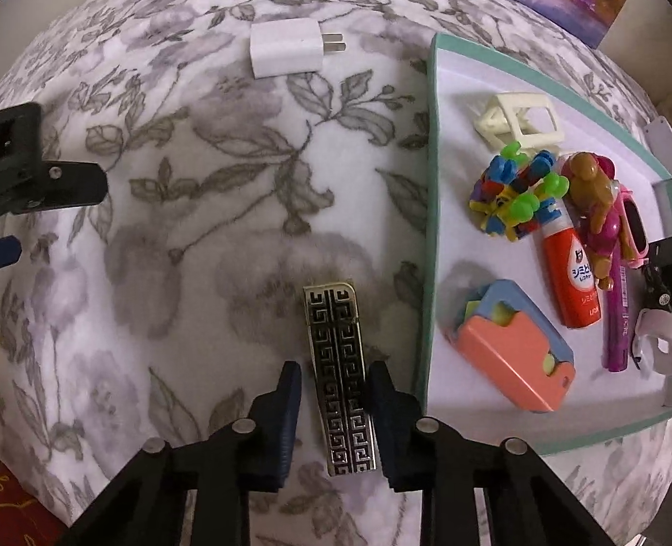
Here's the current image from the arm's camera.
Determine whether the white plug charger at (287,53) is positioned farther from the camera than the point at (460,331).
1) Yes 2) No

1)

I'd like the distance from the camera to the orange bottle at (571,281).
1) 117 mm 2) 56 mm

1)

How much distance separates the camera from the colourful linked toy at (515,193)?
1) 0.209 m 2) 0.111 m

2)

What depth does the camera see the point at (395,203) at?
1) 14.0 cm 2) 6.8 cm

1)

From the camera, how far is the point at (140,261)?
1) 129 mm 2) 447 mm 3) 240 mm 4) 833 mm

1)

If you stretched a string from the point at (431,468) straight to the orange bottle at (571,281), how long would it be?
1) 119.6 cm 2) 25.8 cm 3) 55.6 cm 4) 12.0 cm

4)

